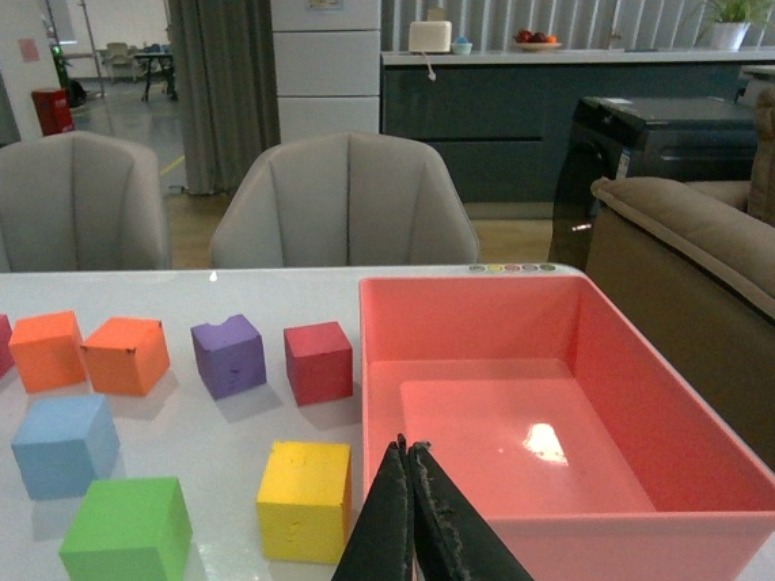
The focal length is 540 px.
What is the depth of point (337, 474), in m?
0.387
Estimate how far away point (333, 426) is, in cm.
53.1
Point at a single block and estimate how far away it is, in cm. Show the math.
Location: (304, 498)
Endpoints: (303, 441), (303, 561)
Size in the image = 561 − 441 = 120 px
Physical size ≈ 8.6 cm
Distance = focal length × physical size ÷ size in the image = 540 × 8.6 ÷ 120 = 38.7 cm
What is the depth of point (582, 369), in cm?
56.8
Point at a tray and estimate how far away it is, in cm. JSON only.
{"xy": [585, 557], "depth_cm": 31.7}
